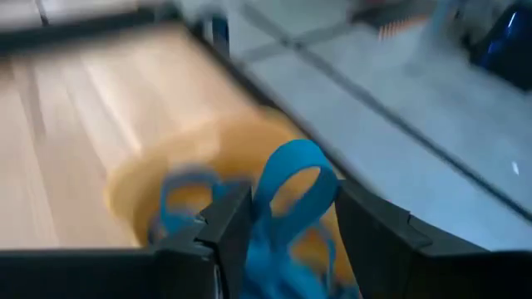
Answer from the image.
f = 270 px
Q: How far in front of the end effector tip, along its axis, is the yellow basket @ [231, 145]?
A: 125 millimetres
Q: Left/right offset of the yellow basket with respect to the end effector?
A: 40 millimetres to the left
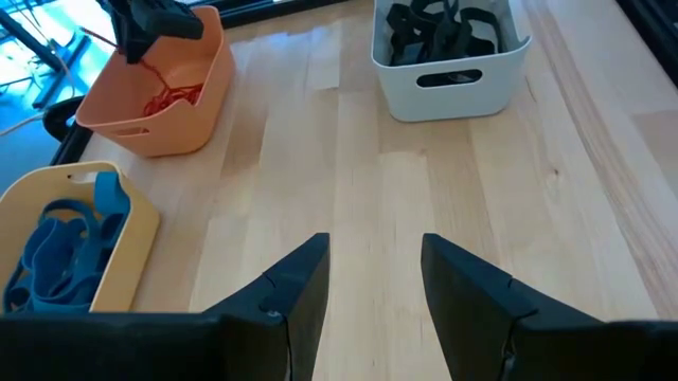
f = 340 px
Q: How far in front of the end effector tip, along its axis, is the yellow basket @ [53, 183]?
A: 253 millimetres
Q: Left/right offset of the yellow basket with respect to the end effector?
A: 324 millimetres to the left
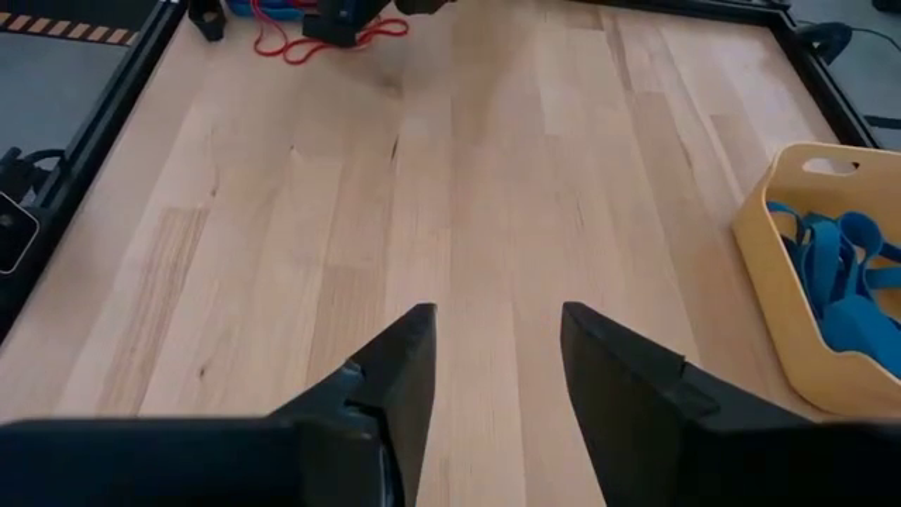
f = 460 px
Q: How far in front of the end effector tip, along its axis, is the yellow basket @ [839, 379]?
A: 146 millimetres
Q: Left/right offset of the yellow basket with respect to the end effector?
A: 239 millimetres to the right
